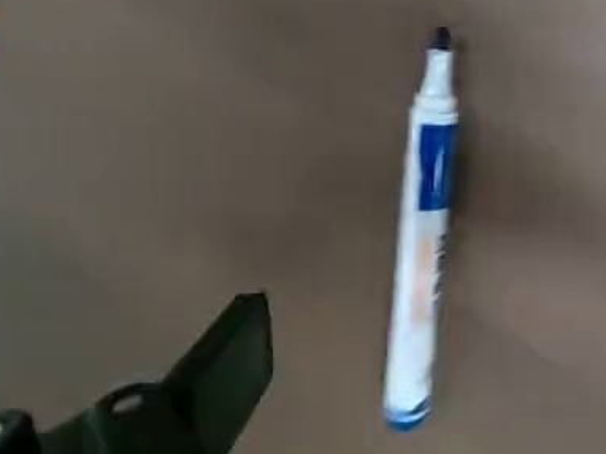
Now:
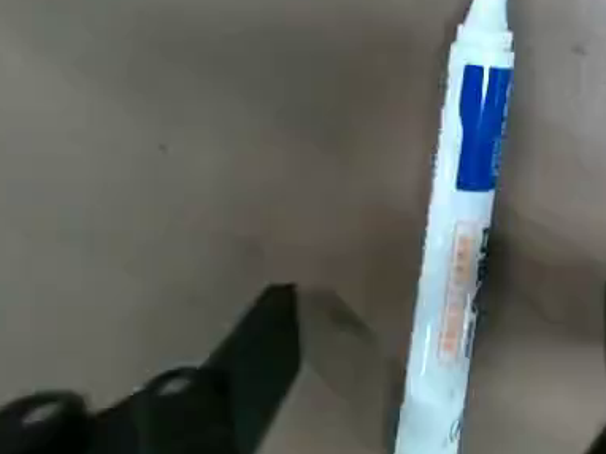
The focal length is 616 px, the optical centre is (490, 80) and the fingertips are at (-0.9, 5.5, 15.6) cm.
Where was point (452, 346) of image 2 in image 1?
[421, 317]
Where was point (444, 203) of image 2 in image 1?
[411, 220]
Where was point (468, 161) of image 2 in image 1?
[427, 192]
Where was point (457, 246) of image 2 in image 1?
[421, 249]
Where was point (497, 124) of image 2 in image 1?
[448, 164]
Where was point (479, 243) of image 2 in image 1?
[438, 245]
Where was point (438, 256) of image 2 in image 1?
[408, 255]
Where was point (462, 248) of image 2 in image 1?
[425, 249]
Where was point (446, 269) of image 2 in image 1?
[414, 264]
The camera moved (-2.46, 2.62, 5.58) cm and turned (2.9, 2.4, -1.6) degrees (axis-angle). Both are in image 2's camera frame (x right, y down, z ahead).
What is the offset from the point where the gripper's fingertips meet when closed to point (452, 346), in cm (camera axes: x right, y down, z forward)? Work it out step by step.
Same point in image 1: (421, 317)
Lens distortion: small
Corrected for the turn = (421, 317) rotated by (-2.9, -2.4, 1.6) degrees = (386, 353)
Disparity in x = 386 - 452 = -66 px
Pixels from centre = 386 - 490 = -104 px
Depth = (focal length × move right - pixels from centre × move ahead) / disparity = (616 × (-2.46) - (-104) × 5.58) / (-66) = (-1515.36 - (-580.32)) / (-66) = -935.04 / (-66) = 14.2 cm
Right of the camera = (x - centre x) × depth / focal length = (452 - 490) × 14.2 / 616 = -0.9 cm
Down from the camera = (y - centre y) × depth / focal length = (346 - 80) × 14.2 / 616 = 6.1 cm
Offset = (right, down, depth) - fingertips = (-0.9, 6.1, 14.2) - (-0.9, 5.5, 15.6) = (0.0, 0.6, -1.4) cm
Between the fingers? yes
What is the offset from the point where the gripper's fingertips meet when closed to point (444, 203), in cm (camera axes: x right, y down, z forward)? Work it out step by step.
Same point in image 1: (411, 220)
Lens distortion: small
Corrected for the turn = (411, 220) rotated by (-2.9, -2.4, 1.6) degrees = (379, 252)
Disparity in x = 379 - 444 = -65 px
Pixels from centre = 379 - 490 = -111 px
Depth = (focal length × move right - pixels from centre × move ahead) / disparity = (616 × (-2.46) - (-111) × 5.58) / (-65) = (-1515.36 - (-619.38)) / (-65) = -895.98 / (-65) = 13.8 cm
Right of the camera = (x - centre x) × depth / focal length = (444 - 490) × 13.8 / 616 = -1.0 cm
Down from the camera = (y - centre y) × depth / focal length = (203 - 80) × 13.8 / 616 = 2.8 cm
Offset = (right, down, depth) - fingertips = (-1.0, 2.8, 13.8) - (-0.9, 5.5, 15.6) = (-0.1, -2.7, -1.8) cm
Between the fingers? no
